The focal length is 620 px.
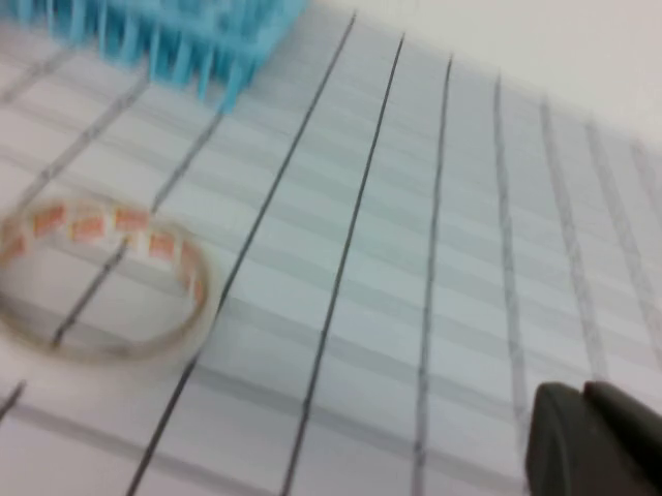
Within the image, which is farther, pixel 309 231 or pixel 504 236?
pixel 504 236

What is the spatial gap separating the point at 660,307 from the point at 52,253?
374mm

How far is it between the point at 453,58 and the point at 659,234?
25.0cm

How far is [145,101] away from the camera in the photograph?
379 millimetres

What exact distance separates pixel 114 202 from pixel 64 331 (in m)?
0.085

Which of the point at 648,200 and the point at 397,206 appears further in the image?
the point at 648,200

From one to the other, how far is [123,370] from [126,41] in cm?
24.6

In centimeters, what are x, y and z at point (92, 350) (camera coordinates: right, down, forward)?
(-8.8, 3.7, 24.0)

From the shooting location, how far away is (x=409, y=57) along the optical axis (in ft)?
1.892

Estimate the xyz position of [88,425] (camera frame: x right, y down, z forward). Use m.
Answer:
(-0.081, 0.059, 0.219)

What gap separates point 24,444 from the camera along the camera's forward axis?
20.7 cm

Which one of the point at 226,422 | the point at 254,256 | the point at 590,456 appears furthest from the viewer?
the point at 254,256

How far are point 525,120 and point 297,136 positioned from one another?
25.8cm

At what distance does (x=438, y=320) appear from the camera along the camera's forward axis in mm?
327

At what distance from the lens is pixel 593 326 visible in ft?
1.229

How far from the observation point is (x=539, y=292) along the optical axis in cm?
38.0

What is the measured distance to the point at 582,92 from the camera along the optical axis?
0.619 meters

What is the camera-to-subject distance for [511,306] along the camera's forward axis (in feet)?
1.182

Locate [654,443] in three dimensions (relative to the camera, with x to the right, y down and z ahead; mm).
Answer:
(47, 27, 89)

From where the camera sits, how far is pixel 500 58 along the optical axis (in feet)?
1.997

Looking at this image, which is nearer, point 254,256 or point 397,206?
point 254,256

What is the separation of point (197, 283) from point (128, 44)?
0.647ft

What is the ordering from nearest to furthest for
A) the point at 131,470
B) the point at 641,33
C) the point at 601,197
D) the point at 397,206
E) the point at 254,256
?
the point at 131,470
the point at 254,256
the point at 397,206
the point at 601,197
the point at 641,33
